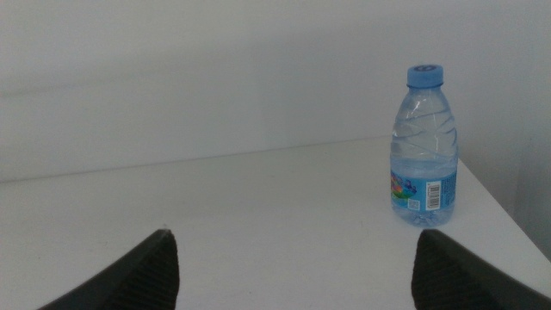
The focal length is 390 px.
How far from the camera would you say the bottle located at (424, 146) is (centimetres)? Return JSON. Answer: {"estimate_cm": 37.8}
